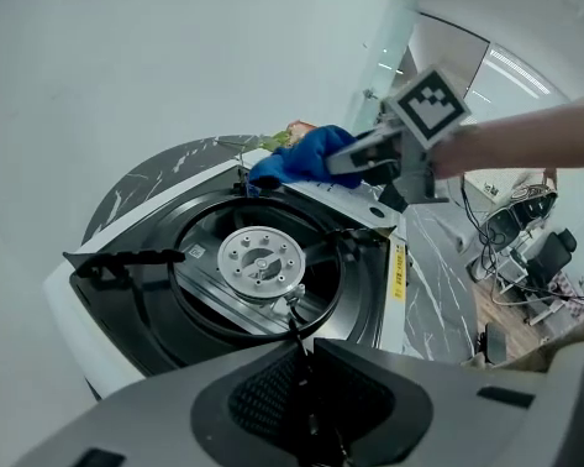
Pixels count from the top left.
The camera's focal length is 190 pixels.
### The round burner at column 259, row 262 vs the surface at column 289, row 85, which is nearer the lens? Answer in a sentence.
It looks like the round burner at column 259, row 262 is nearer.

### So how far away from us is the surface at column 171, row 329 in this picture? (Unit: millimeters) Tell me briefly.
Estimated at 87 millimetres.

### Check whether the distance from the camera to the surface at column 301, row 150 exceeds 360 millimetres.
No

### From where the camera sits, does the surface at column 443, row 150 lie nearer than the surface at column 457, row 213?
Yes

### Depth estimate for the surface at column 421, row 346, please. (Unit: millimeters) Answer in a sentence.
It's 191 millimetres away.

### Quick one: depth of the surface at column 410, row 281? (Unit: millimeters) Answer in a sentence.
It's roughly 275 millimetres from the lens.

